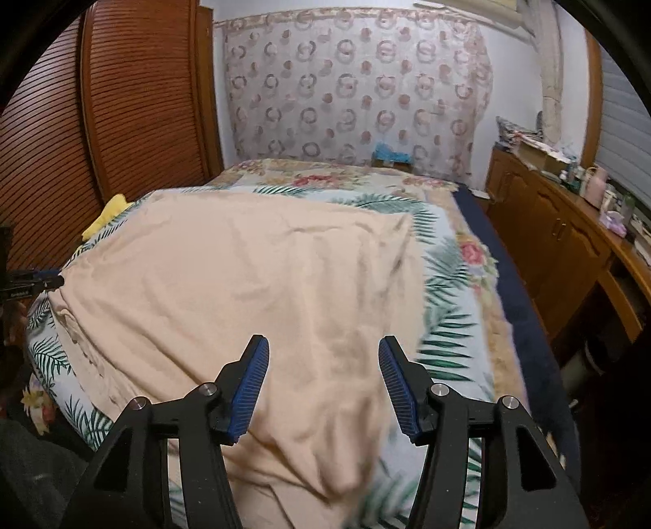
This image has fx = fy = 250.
> Checking: how far is the spot at (405, 455) from my camera right now?
5.1 inches
> Checking: how far is the spot at (287, 406) from my camera right now?
6.4 inches
> Checking: how far is the spot at (267, 395) from my camera right now?
6.7 inches
> Checking: how far is the spot at (403, 333) from my camera right now?
8.0 inches
> Checking: how far is the spot at (285, 346) from my camera right now?
8.2 inches
> Checking: how far is the spot at (352, 66) from my camera right now?
56.5 inches
> Report the depth value at the spot at (312, 258).
11.6 inches
